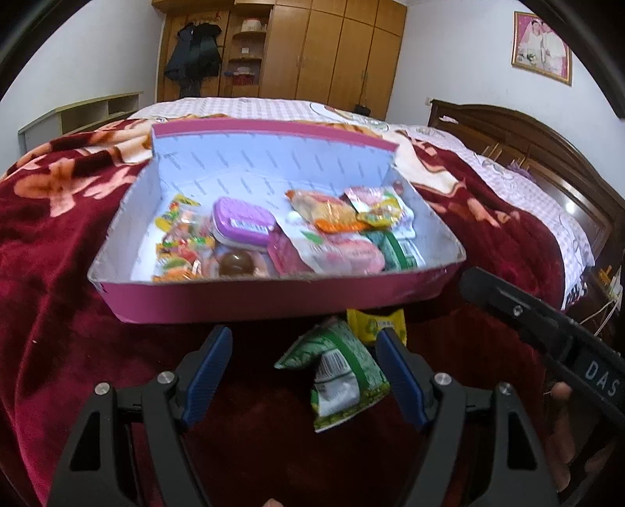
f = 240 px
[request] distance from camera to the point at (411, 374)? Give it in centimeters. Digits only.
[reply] 7.4
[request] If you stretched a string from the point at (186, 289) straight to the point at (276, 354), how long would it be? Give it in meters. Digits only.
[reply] 0.072
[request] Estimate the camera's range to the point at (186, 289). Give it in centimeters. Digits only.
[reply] 11.7
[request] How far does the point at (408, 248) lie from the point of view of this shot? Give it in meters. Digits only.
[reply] 0.189
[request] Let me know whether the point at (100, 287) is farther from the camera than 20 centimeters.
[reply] No.
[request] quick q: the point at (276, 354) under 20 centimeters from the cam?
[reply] Yes.
